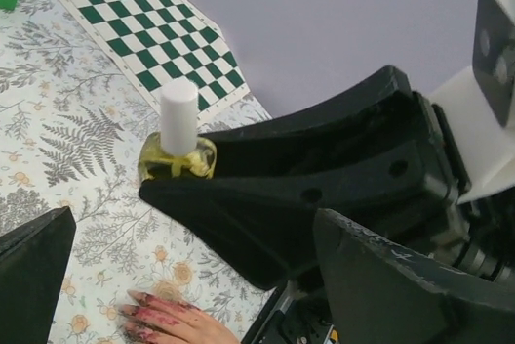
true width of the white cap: 15 mm
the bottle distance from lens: 184 mm
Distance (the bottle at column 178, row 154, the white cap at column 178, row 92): 29 mm
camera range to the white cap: 169 mm
